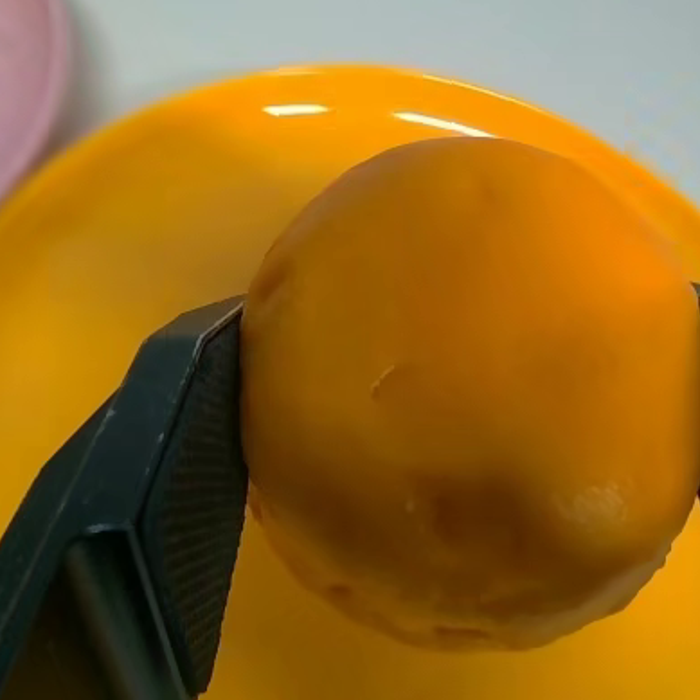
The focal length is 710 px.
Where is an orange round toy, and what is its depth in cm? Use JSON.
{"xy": [477, 382], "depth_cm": 7.2}
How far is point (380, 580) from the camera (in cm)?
7.3
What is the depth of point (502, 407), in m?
0.071
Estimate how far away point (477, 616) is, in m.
0.072
